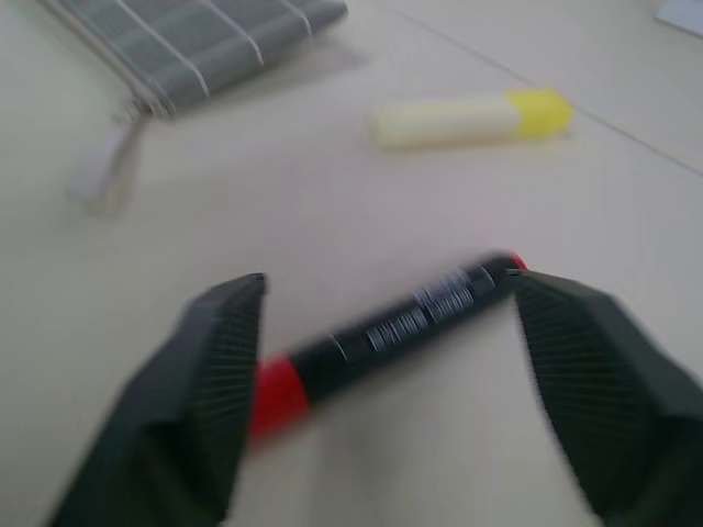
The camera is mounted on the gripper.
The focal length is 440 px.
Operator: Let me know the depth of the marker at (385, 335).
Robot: About 13.3 cm from the camera.
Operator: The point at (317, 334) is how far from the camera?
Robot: The depth is 14.7 cm.
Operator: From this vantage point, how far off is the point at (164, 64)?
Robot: Roughly 20.3 cm from the viewpoint.
